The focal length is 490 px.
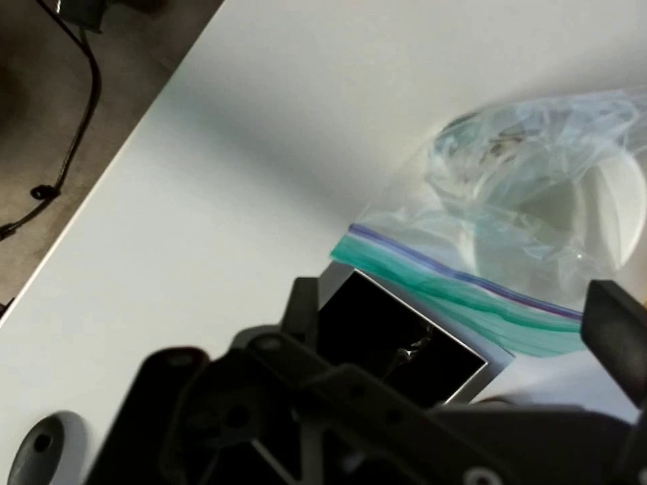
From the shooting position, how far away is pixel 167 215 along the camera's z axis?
1.080 ft

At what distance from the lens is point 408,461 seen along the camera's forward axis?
0.235 feet

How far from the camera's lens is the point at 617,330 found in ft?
0.440

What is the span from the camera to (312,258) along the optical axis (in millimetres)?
354

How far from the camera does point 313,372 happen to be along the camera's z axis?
99mm

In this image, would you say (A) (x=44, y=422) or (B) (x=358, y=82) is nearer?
(B) (x=358, y=82)

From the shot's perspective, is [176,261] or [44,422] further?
[44,422]

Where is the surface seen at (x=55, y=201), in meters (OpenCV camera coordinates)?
(-0.570, -0.087, 1.099)

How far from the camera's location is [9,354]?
1.183 ft

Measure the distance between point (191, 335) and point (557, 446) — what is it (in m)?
0.320

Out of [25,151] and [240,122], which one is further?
[25,151]

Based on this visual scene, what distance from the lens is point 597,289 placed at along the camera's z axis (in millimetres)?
146

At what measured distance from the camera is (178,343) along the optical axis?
37.3 centimetres

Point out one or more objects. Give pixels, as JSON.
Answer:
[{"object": "plastic bag", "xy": [502, 223]}]

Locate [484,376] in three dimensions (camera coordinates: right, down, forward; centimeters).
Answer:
(13.9, 11.6, 41.7)

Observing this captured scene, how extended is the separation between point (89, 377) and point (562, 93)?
39.1cm

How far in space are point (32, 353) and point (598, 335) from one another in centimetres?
36.5

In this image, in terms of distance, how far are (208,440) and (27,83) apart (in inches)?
43.56
